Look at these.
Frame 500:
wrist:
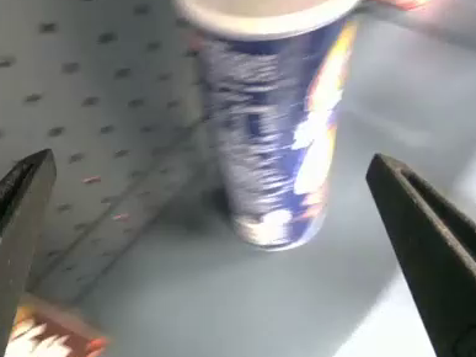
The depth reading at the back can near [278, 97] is 0.171 m.
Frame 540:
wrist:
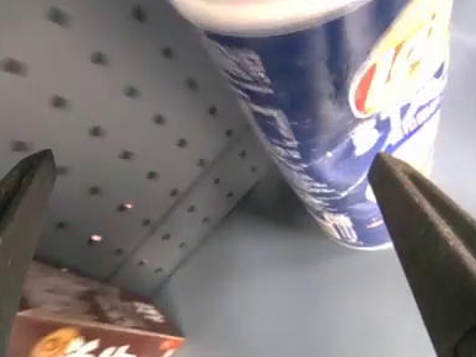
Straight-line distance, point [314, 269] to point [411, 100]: 0.143 m.
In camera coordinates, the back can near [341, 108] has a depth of 0.133 m.
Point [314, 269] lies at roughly 0.257 m from the camera.
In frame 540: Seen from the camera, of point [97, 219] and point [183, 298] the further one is point [183, 298].
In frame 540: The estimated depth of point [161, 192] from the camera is 0.240 m.
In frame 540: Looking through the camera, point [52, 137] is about 0.171 m away.
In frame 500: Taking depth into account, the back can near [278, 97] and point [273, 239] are 0.136 m apart.
